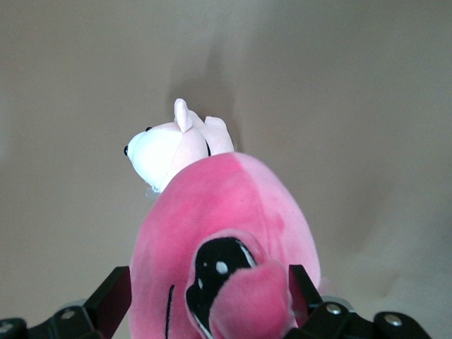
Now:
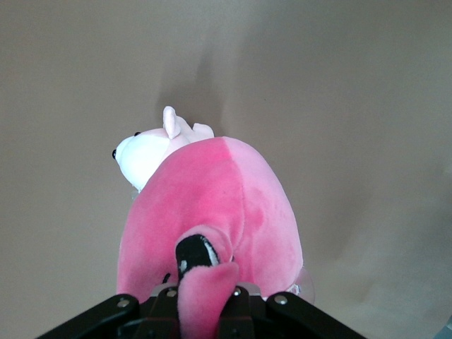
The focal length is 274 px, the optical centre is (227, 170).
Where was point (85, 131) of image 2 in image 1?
[96, 129]
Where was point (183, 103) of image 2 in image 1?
[194, 95]
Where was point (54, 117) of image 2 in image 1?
[65, 116]
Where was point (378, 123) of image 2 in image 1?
[399, 108]
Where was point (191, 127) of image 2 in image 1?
[203, 120]
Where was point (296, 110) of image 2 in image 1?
[312, 98]
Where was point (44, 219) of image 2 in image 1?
[60, 220]
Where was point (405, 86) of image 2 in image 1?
[429, 67]
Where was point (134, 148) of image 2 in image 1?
[146, 144]
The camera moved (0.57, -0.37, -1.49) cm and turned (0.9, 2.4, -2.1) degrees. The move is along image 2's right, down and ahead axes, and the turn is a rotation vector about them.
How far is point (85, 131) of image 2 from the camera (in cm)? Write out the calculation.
In image 1: (96, 129)
Lens distortion: small
With the camera's turn undone = (96, 129) rotated by (-0.9, -2.4, 2.1) degrees = (83, 127)
Disparity in y = 127 - 131 = -4 px, too small to triangulate
Depth by eye ~ 51.9 cm
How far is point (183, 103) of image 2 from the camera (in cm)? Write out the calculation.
In image 1: (194, 95)
Lens distortion: small
With the camera's turn undone = (194, 95) rotated by (-0.9, -2.4, 2.1) degrees = (185, 98)
Disparity in y = 98 - 103 = -5 px, too small to triangulate
Depth by eye ~ 50.2 cm
